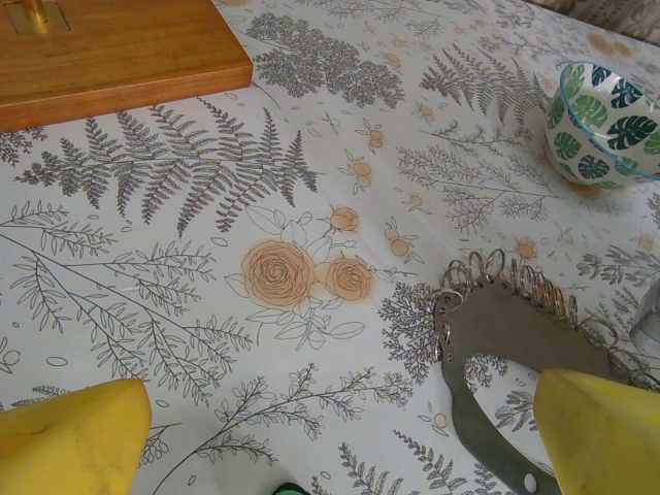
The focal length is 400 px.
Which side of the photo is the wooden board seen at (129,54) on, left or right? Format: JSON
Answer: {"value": "left"}
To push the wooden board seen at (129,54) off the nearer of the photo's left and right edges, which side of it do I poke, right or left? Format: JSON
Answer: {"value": "right"}
